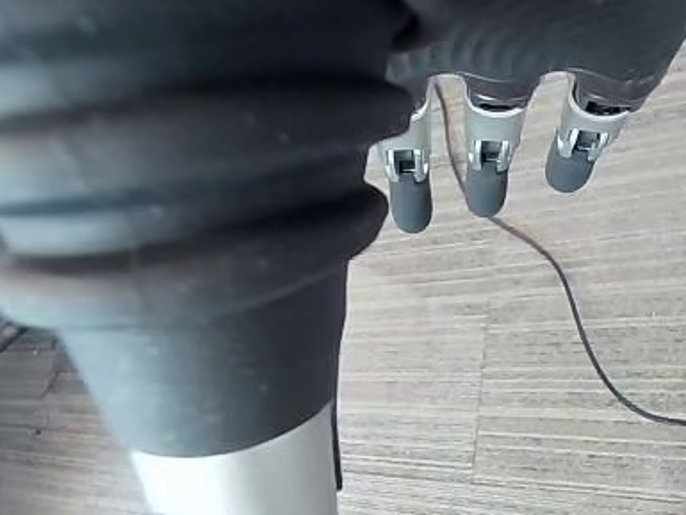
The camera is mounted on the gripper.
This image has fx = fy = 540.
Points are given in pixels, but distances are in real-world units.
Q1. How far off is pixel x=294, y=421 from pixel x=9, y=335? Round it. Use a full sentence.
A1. The real-world distance between pixel x=9, y=335 and pixel x=294, y=421 is approximately 163 centimetres.

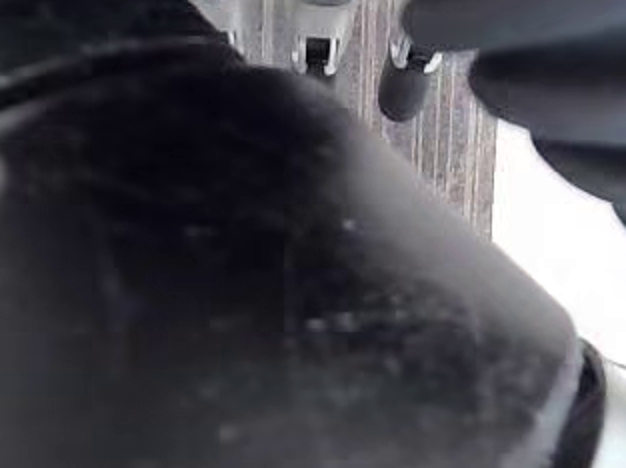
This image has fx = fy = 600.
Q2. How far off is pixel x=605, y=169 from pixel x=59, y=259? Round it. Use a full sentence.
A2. The real-world distance between pixel x=59, y=259 and pixel x=605, y=169 is approximately 6 centimetres.

